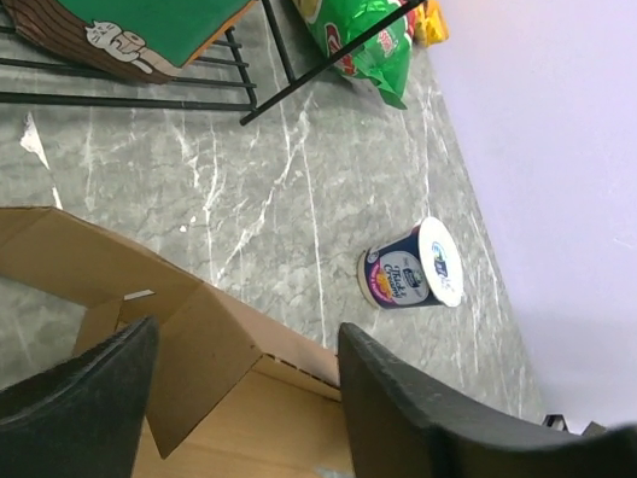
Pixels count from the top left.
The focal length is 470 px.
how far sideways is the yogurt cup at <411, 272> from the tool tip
right 0.116 meters
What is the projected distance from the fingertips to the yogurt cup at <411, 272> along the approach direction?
0.148 meters
